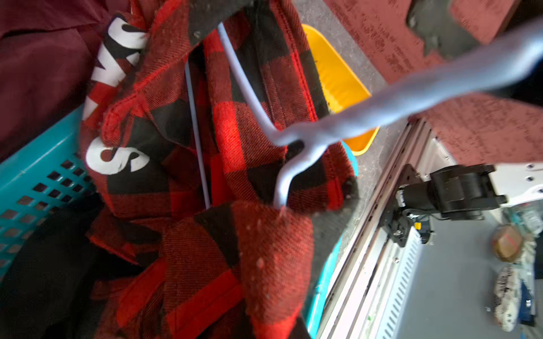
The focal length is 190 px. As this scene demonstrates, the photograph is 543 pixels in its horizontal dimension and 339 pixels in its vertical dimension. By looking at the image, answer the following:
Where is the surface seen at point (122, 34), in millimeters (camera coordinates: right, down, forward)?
(-102, -87, 132)

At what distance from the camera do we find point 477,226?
1.791 ft

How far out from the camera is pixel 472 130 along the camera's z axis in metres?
0.54

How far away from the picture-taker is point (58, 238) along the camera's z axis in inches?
5.17

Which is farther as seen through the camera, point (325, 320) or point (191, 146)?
point (325, 320)

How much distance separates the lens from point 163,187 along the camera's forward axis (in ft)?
0.47

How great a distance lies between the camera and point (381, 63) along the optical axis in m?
0.58

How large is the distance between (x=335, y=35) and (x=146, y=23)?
52.4 cm

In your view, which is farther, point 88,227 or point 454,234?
point 454,234

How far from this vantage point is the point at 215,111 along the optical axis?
0.12 m

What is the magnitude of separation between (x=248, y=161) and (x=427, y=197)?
396mm

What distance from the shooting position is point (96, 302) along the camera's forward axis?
0.13m

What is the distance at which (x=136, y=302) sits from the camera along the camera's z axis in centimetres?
11.8

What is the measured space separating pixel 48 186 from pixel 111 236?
2.43 inches

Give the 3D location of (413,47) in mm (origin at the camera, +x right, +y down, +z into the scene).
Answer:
(391, -309, 517)

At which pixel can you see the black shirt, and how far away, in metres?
[44, 293], 0.117 metres

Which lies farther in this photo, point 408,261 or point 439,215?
point 408,261

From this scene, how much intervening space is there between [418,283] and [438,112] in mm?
460
